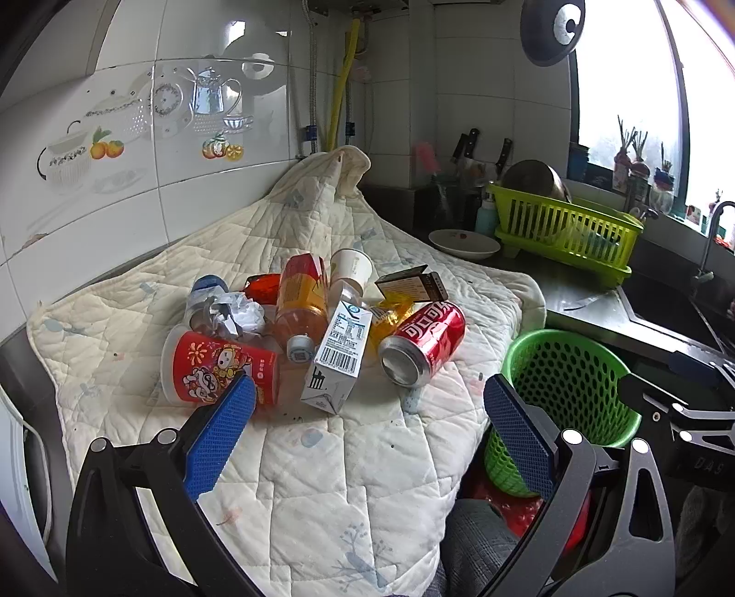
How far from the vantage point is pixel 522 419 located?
0.250 feet

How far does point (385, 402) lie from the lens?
0.285 m

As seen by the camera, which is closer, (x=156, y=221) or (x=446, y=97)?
(x=156, y=221)

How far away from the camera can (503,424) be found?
0.288ft

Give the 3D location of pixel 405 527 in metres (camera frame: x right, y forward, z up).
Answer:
(0.028, 0.167, -0.182)

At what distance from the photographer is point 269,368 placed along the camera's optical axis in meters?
0.254

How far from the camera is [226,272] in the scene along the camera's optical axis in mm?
492

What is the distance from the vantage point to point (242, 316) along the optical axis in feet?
1.006

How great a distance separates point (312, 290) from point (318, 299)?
0.013 metres

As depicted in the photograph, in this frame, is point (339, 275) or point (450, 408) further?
point (339, 275)

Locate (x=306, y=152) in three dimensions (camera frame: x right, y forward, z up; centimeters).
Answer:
(-16.0, 64.1, 36.5)

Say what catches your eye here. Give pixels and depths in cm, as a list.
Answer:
- paper cup (351,269): 43.9 cm
- red printed cup (218,369): 23.6 cm
- empty green basket (570,399): 44.5 cm
- red soda can (423,342): 27.4 cm
- orange bottle (301,302): 31.8 cm
- quilted white cloth (348,481): 20.4 cm

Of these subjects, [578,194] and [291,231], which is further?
[578,194]

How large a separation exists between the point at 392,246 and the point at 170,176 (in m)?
0.489

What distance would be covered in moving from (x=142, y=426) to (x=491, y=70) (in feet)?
4.024

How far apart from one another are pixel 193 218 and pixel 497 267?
65.6cm

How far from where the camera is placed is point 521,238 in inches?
24.45

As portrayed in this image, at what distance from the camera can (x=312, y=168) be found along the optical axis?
1.844 ft
